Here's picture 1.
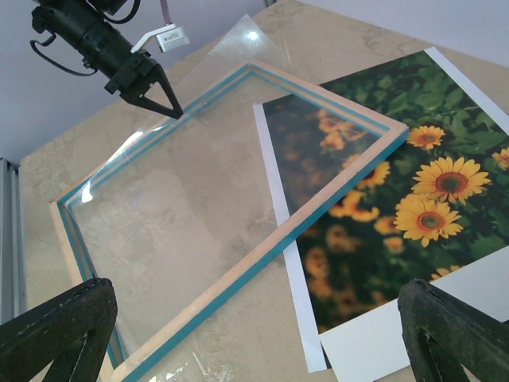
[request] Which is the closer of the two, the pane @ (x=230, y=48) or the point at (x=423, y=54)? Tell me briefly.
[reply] The nearer one is the point at (x=423, y=54).
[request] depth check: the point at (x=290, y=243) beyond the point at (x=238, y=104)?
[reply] no
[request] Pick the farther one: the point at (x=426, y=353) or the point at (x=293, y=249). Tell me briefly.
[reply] The point at (x=293, y=249) is the more distant one.
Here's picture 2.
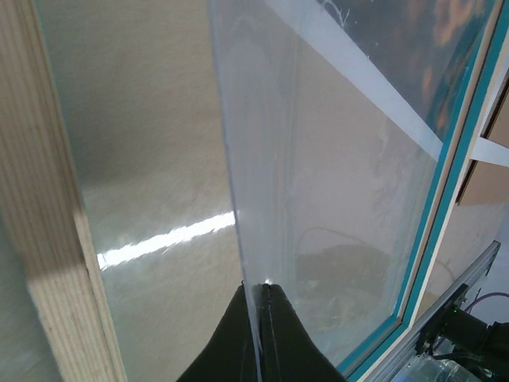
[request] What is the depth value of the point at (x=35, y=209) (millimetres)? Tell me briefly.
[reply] Close to 88 millimetres.
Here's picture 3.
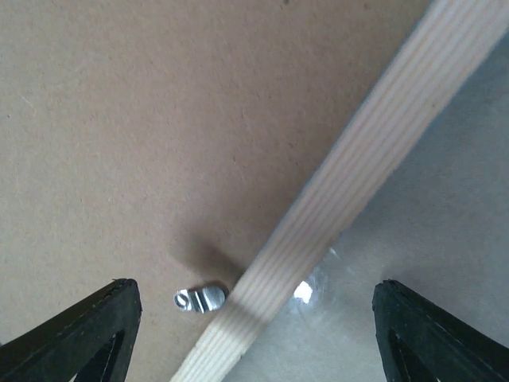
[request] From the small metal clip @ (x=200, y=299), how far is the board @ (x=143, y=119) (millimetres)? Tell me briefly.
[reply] Somewhere around 71 millimetres.
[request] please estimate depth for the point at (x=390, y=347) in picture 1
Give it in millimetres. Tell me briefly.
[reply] The depth is 263 millimetres.
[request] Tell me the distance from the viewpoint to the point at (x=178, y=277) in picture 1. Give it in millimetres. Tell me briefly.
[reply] Approximately 368 millimetres.
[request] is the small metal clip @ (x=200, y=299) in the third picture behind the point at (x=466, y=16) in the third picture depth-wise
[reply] yes
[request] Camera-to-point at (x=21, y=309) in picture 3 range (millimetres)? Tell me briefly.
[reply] Roughly 178 millimetres.
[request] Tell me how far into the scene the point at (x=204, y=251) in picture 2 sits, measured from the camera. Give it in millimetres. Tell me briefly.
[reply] About 140 millimetres from the camera.
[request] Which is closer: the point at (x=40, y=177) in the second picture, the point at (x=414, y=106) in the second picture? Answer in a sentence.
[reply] The point at (x=40, y=177) in the second picture is in front.
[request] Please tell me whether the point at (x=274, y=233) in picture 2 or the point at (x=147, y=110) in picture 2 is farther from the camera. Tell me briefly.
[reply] Farther: the point at (x=274, y=233) in picture 2
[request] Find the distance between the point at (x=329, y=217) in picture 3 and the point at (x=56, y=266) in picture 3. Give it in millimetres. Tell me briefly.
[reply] It's about 142 millimetres.
